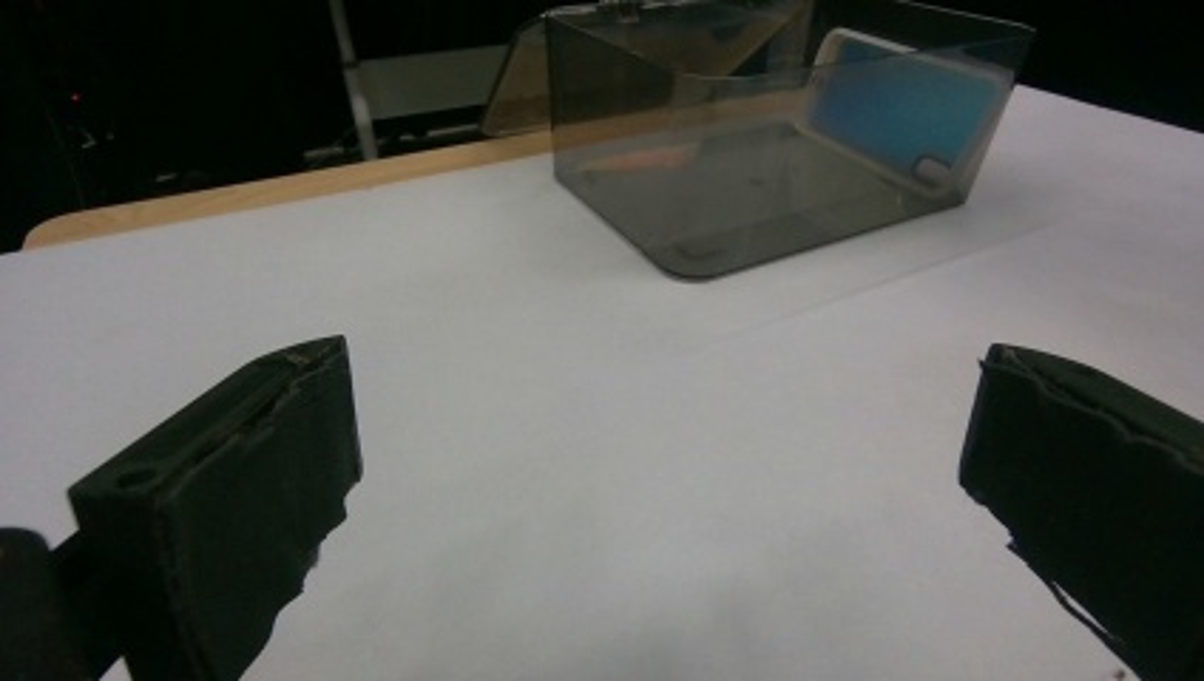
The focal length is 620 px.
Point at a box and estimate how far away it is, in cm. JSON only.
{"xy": [776, 123], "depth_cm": 27.0}
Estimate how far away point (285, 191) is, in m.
0.429
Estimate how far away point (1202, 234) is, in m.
0.354
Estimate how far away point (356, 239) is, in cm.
33.9
